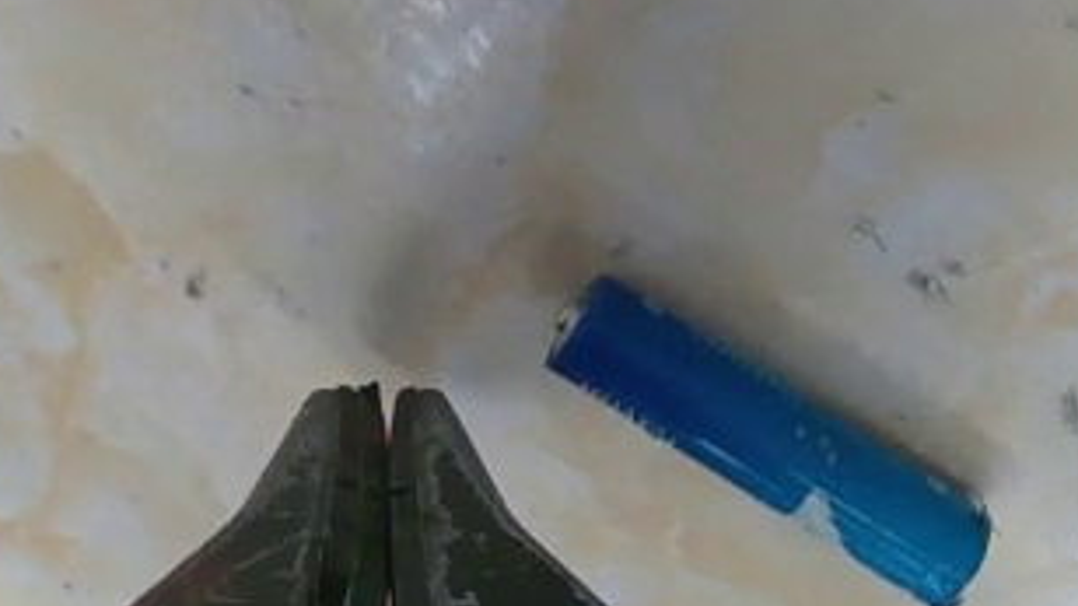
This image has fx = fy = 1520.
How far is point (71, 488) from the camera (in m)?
0.184
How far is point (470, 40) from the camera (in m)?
0.132
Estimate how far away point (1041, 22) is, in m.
0.115
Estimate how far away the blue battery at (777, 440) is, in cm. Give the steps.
Actual size ≈ 4.4 cm
Endpoints: (568, 309), (977, 566)
Size in pixels = √((977 - 568)² + (566 - 309)²) = 483 px
Distance = focal length × actual size / size in pixels = 1520 × 4.4 / 483 = 13.8 cm
